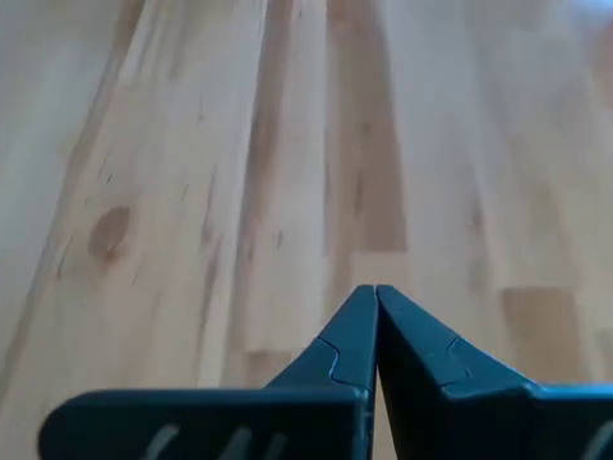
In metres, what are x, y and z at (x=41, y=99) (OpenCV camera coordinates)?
(-0.160, -0.079, 0.262)

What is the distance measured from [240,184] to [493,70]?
18.7 cm

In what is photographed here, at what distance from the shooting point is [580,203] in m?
0.220

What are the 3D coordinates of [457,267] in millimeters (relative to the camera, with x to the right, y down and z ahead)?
(77, 19, 204)

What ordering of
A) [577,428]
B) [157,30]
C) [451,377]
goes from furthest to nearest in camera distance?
[157,30] → [451,377] → [577,428]

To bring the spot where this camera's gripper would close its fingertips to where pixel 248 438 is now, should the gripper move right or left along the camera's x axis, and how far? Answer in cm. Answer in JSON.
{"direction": "left", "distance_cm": 2.4}

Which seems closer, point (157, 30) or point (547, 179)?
point (547, 179)

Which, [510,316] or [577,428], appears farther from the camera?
[510,316]

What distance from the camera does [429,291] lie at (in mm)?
199

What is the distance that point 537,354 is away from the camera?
0.183 metres

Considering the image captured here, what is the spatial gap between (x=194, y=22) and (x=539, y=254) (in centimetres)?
27.0

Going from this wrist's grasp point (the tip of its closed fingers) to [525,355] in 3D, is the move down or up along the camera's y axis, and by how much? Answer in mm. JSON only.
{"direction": "down", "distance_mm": 40}

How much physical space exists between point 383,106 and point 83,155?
17.7 cm

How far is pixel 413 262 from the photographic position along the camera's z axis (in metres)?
0.206

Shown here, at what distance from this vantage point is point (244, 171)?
235mm

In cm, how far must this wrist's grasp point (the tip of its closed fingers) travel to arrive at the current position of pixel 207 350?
10.8

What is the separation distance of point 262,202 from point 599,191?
0.629 feet

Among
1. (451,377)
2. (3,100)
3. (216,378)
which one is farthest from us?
(3,100)

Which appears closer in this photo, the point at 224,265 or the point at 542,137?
the point at 224,265

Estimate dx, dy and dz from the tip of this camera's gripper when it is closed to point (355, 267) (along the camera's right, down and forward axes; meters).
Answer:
(0.005, 0.000, 0.098)

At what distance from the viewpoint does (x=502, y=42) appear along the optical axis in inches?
11.22

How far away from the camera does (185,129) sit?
0.250m

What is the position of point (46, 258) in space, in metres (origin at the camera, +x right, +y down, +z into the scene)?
(-0.126, 0.014, 0.212)

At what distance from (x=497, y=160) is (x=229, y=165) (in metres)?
0.155

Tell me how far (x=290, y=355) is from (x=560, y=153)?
0.196 meters

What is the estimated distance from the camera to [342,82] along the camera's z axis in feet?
0.875

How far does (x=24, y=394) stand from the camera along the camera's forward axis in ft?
0.597
